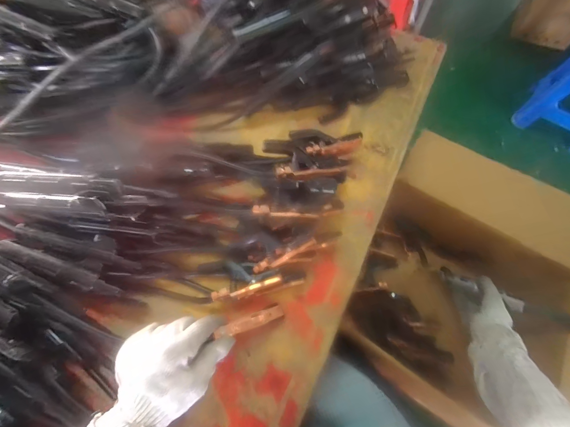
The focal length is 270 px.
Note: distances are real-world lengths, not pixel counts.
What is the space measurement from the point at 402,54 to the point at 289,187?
1.352 ft

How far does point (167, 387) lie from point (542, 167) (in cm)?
209.2

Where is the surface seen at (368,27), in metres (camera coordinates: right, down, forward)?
(0.154, -0.346, 0.494)

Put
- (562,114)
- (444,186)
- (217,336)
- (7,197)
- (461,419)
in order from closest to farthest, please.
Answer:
(217,336), (7,197), (461,419), (444,186), (562,114)

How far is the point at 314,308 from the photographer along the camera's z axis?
385mm

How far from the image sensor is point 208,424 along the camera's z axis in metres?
0.32

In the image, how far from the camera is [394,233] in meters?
0.72

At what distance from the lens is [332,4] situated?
461 millimetres

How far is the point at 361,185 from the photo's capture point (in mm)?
466

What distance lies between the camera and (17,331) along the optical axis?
299mm

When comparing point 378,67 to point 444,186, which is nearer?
point 378,67

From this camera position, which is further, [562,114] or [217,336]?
[562,114]

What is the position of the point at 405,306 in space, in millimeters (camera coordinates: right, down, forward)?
(284, 220, 627)

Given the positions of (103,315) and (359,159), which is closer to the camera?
(103,315)

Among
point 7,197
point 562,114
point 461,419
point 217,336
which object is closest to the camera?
point 217,336

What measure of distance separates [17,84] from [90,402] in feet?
1.85

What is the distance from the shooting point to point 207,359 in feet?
0.95

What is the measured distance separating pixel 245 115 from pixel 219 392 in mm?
439

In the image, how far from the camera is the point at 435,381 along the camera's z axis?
1.902 ft

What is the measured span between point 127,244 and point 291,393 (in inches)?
11.67

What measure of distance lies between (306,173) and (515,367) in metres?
0.42

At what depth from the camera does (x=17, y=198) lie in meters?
0.36

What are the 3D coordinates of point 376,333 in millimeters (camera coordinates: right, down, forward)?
(208, 275, 608)
